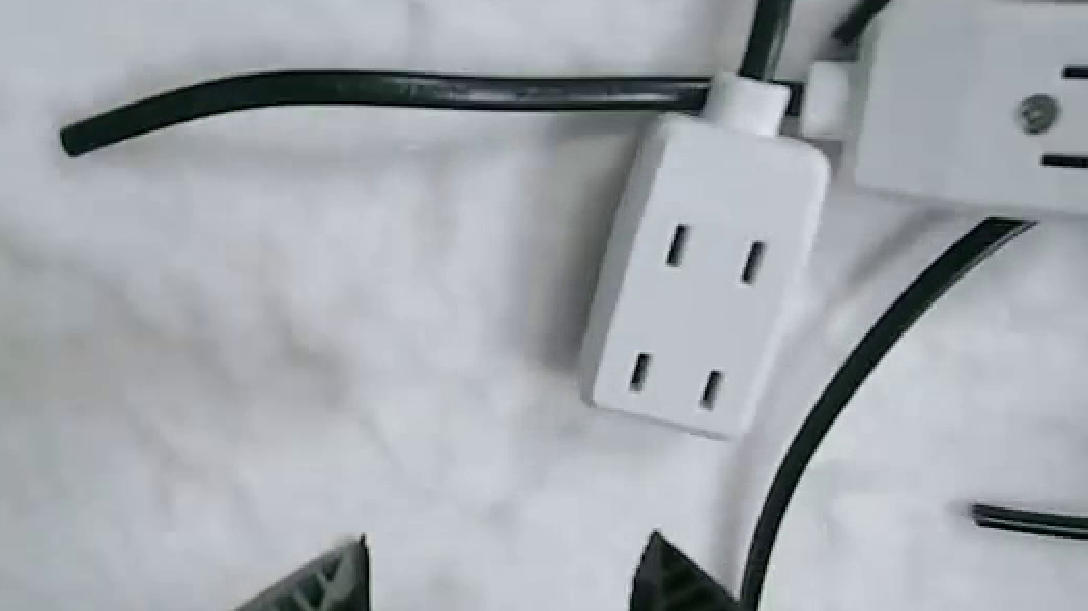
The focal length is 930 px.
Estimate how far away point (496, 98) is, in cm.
15.8
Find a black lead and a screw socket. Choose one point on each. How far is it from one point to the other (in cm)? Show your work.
Black lead: at (382, 92), depth ≈ 15.7 cm
Screw socket: at (972, 100), depth ≈ 14.1 cm
Gap in the image plane ≈ 9.0 cm
Depth gap = 15.7 − 14.1 = 1.6 cm
Distance = √(gap in the image plane² + depth gap²) = √(9.0² + 1.6²) = 9.1 cm
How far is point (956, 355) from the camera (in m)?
0.18
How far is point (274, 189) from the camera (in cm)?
17.0
